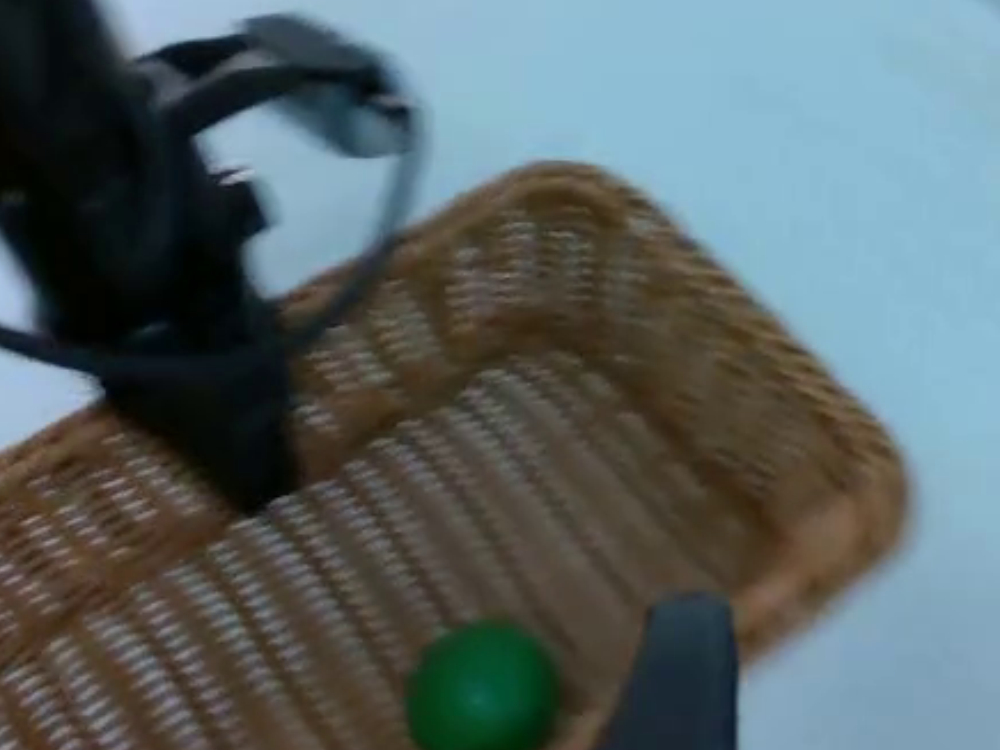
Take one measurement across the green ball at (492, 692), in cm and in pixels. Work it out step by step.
Actual span ≈ 5.4 cm
Edge pixels: (415, 744), (549, 655)
Span in pixels = √((549 − 415)² + (744 − 655)²) = 161 px
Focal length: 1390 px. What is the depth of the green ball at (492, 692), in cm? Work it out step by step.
Depth = focal length × actual span / span in pixels = 1390 × 5.4 / 161 = 46.6 cm
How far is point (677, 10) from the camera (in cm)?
78.8
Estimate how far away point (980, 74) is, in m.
0.777
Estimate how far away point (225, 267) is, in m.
0.423
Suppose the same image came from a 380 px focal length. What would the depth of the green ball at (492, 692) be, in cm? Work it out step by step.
Depth = focal length × actual span / span in pixels = 380 × 5.4 / 161 = 12.7 cm
